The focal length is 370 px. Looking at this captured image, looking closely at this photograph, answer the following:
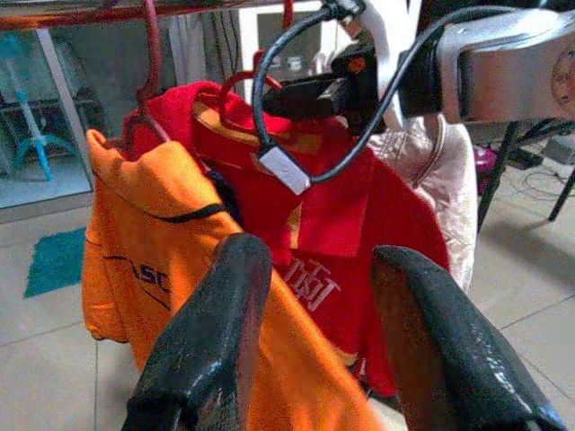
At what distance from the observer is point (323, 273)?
388 mm

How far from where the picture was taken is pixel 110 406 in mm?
889

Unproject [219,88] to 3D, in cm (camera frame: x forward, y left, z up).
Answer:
(34.6, 6.8, 12.0)

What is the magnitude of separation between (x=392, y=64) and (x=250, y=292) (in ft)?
0.645

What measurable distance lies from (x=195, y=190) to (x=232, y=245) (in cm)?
14.3

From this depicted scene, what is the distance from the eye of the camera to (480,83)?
21.9cm

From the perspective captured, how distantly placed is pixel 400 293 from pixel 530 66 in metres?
0.191

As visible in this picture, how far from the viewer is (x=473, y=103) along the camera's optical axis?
22.7cm

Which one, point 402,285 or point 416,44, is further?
point 416,44

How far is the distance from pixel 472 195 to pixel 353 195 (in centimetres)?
36.7

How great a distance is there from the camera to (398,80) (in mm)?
223

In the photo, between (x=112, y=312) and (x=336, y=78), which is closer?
(x=336, y=78)

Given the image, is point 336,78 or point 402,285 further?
point 336,78

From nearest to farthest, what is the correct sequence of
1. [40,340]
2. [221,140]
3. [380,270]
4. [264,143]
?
[380,270] → [264,143] → [221,140] → [40,340]

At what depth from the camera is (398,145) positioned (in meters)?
0.589

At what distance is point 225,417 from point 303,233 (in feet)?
0.933

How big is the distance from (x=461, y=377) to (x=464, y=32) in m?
0.226

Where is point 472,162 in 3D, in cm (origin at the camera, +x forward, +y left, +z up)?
(58.6, -29.1, 8.3)

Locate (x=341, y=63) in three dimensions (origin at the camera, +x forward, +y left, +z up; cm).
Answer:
(24.3, -3.4, 10.1)

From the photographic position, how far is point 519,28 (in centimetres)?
20.6

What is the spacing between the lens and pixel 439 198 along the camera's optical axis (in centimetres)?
60.6

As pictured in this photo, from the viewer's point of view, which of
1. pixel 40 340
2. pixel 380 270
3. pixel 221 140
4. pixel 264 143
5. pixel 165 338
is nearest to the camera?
pixel 165 338

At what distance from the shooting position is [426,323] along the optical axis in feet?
0.220
